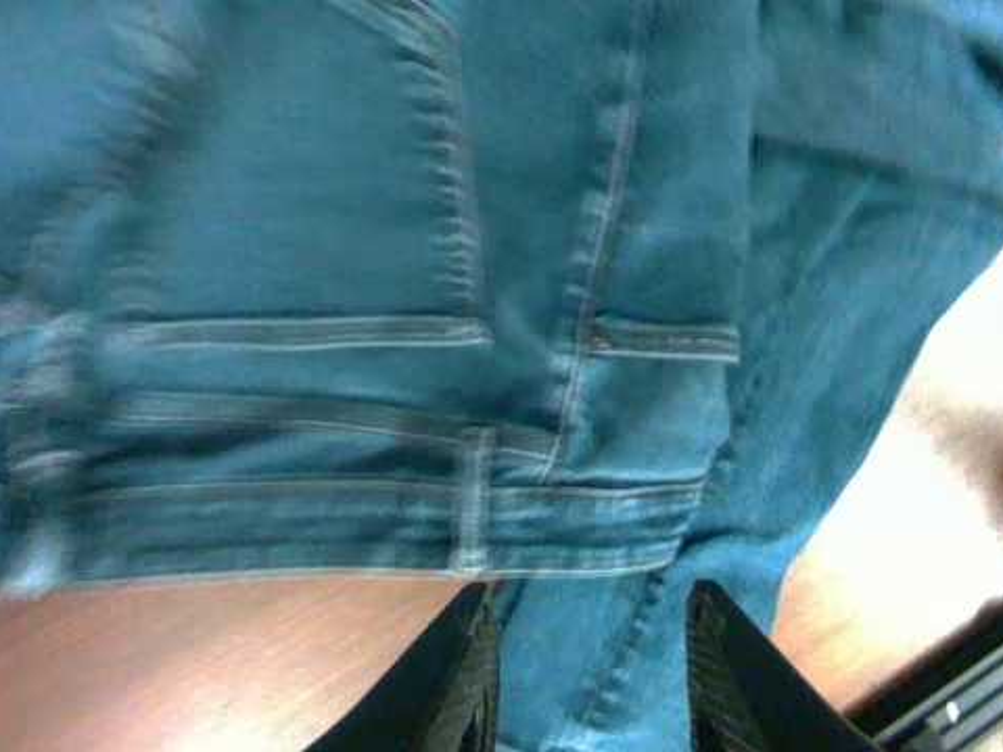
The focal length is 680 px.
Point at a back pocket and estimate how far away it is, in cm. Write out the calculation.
Pixel: (299, 247)
Endpoints: (134, 173), (469, 173)
Size in the image = 469 - 134 = 335 px
Real size ~ 13.2 cm
Depth = focal length * real size / size in the image = 680 * 13.2 / 335 = 26.8 cm
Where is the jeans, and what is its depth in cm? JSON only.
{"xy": [891, 174], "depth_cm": 34.2}
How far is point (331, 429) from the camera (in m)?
0.298
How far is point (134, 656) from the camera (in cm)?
32.0
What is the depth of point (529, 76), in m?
0.290
